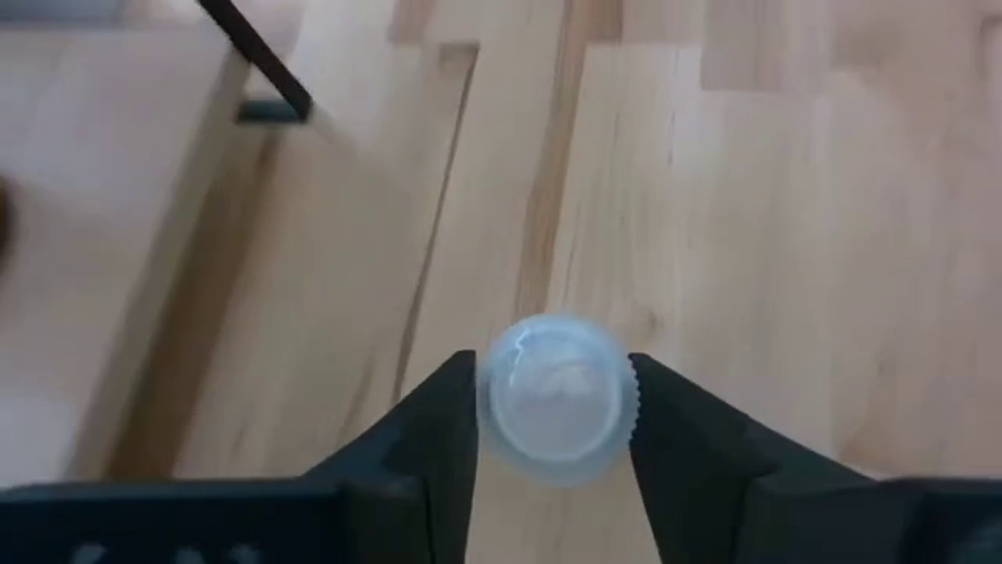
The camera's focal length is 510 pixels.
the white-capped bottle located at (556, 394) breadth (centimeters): 3
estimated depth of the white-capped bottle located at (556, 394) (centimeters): 10
